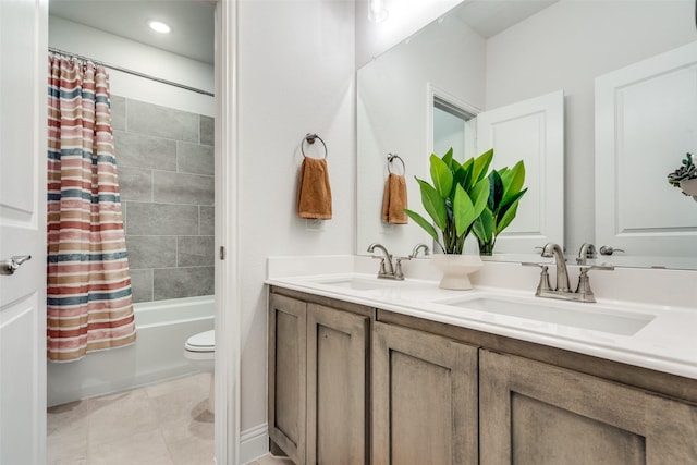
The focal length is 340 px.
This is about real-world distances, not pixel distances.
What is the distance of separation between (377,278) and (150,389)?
176cm

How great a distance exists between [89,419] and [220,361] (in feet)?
3.43

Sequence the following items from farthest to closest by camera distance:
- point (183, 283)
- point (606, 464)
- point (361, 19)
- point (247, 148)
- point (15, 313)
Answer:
point (183, 283) → point (361, 19) → point (247, 148) → point (15, 313) → point (606, 464)

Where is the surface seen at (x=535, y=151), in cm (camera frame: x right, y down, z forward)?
(65, -28, 117)

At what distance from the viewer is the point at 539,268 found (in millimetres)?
1137

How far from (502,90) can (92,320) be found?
2649 millimetres

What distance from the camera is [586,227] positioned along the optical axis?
1059mm

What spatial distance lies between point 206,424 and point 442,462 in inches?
58.5

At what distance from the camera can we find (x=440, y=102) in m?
1.50

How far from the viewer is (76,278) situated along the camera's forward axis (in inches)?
81.9

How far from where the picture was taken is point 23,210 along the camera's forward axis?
0.93 m

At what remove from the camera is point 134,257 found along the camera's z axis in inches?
102

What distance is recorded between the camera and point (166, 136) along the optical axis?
275cm

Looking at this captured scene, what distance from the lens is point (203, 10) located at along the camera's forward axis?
225 centimetres

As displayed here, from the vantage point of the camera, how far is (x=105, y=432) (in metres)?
1.70

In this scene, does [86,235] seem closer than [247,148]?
No

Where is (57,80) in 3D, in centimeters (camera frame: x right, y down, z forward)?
(-185, -97, 214)

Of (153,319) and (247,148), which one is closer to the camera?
(247,148)

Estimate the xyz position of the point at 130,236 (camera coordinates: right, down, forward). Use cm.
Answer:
(-167, 3, 258)

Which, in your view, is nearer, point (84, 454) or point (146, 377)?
point (84, 454)

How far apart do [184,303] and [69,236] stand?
96cm

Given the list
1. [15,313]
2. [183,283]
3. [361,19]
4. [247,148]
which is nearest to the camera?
[15,313]

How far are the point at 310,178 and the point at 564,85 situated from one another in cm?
108
